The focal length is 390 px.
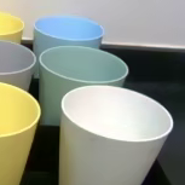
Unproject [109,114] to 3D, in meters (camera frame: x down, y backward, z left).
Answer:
(0.019, -0.358, -0.013)

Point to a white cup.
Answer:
(113,143)

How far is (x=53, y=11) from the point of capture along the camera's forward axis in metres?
0.528

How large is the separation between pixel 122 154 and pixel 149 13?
0.316m

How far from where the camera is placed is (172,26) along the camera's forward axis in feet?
1.898

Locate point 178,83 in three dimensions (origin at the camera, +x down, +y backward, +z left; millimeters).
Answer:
(-10, -593, -112)

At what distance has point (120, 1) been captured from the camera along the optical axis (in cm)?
54.6

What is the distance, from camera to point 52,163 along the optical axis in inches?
14.30

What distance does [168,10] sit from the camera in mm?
567

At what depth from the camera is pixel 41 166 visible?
357 millimetres

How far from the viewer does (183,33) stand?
587 millimetres

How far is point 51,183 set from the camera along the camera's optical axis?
351 mm
